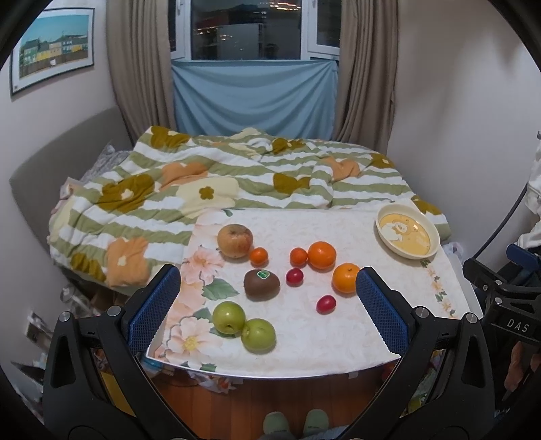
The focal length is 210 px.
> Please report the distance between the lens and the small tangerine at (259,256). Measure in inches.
The depth is 15.5 in.
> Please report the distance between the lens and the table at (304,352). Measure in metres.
Depth: 0.269 m.
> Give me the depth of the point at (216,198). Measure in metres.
Estimated at 0.867 m.
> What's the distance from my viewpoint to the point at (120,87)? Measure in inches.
Estimated at 42.5 in.
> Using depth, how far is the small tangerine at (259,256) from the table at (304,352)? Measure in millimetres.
Just about 199 mm.
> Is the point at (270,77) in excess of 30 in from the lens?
yes
